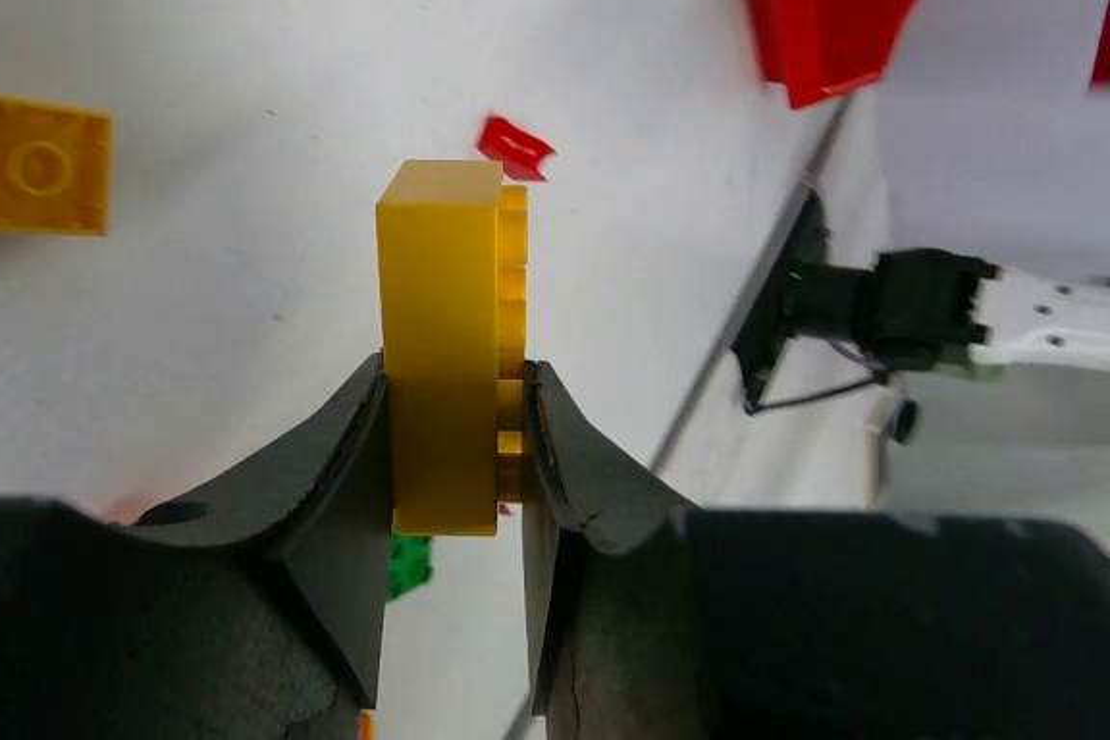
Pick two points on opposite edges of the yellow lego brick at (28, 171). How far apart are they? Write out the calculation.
Physical size ≈ 3.2 cm
Edges: (27, 232), (31, 101)
Size in the image = √((31 − 27)² + (232 − 101)²) = 131 px
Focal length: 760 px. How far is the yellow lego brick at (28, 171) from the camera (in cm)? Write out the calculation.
Distance = focal length × physical size ÷ size in the image = 760 × 3.2 ÷ 131 = 18.6 cm
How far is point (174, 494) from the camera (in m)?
0.241
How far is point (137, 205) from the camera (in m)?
0.222
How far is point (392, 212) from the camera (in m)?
0.118
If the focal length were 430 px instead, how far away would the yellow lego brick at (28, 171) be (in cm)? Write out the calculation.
Distance = focal length × physical size ÷ size in the image = 430 × 3.2 ÷ 131 = 10.5 cm
